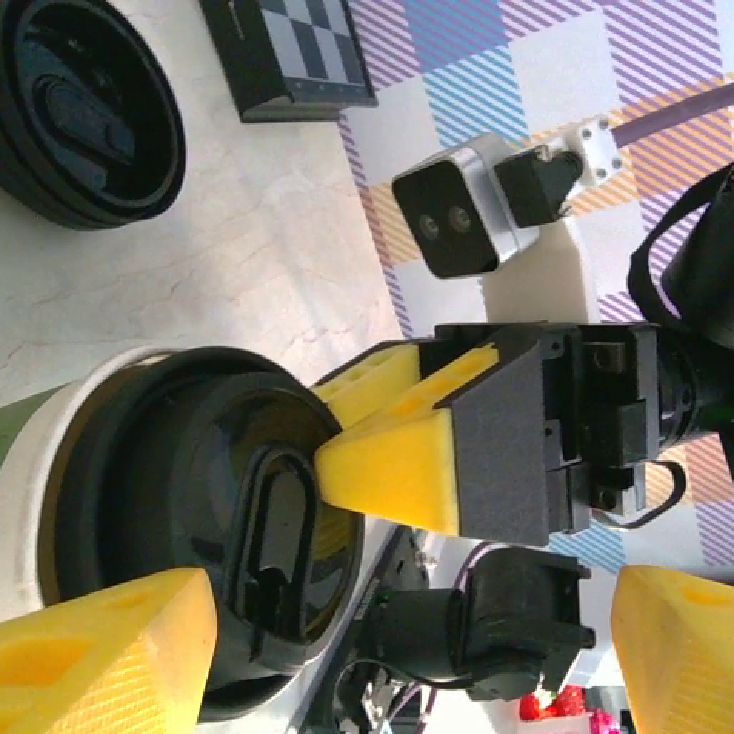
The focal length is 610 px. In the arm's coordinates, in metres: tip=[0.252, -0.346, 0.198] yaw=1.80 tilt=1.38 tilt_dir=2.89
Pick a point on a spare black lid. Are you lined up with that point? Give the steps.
Spare black lid: at (66, 108)
Going straight down, the gripper lands: left of the image
Gap right in the image ≈ -0.015 m (as if seen from straight overhead; perspective puts the point's pixel right of the landing spot)
Gap up in the image ≈ 0.201 m
Image right, in the arm's axes = (cos(yaw), sin(yaw)) = (cos(1.80), sin(1.80)) = (-0.227, 0.974)
Image up, in the arm's axes = (-sin(yaw), cos(yaw)) = (-0.974, -0.227)
Move = gap right × image right + gap up × image up = -0.015 × (-0.227, 0.974) + 0.201 × (-0.974, -0.227) = (-0.192, -0.060) m
Goal = tip + move = (0.252, -0.346) + (-0.192, -0.060) = (0.060, -0.406) m
Distance to move = √((-0.192)² + (-0.060)²) = 0.201 m
Lined up (within 0.02 m)? 0.201 ≥ 0.02, so no
